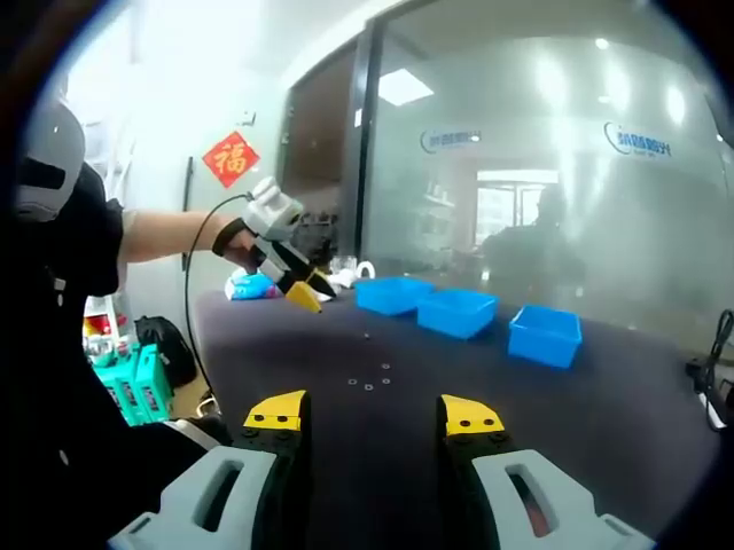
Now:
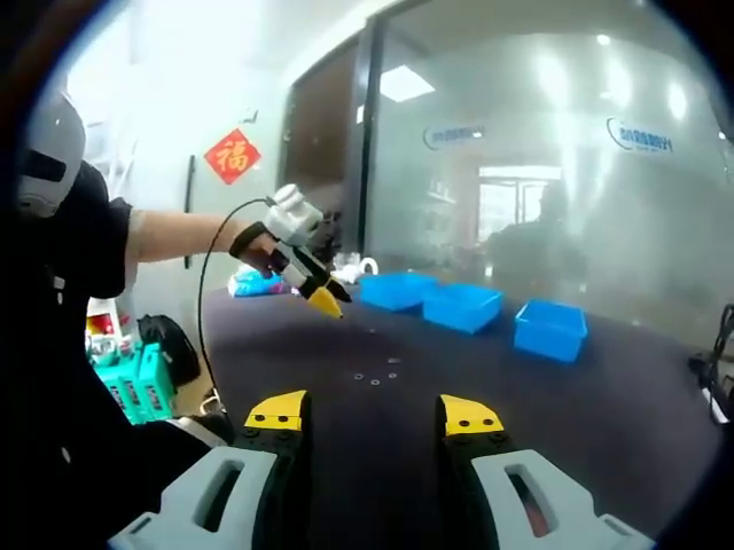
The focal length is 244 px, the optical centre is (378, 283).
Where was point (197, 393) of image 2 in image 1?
[194, 395]
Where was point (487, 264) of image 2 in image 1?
[484, 268]
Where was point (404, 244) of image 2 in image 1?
[401, 248]
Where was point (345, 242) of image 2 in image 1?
[342, 245]
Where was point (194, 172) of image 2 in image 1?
[192, 174]
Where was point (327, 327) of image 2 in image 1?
[322, 331]
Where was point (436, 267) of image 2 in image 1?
[433, 271]
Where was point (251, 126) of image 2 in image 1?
[250, 129]
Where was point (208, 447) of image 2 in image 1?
[204, 449]
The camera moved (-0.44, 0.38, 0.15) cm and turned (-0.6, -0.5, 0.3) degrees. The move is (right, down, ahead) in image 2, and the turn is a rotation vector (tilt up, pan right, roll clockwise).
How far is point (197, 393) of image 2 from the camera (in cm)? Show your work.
Match in image 1: (194, 395)
Lens distortion: too large to triangulate
Depth by eye ≈ 103.0 cm
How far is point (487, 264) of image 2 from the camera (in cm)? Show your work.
Match in image 1: (484, 268)
Lens distortion: too large to triangulate
Depth by eye ≈ 68.7 cm
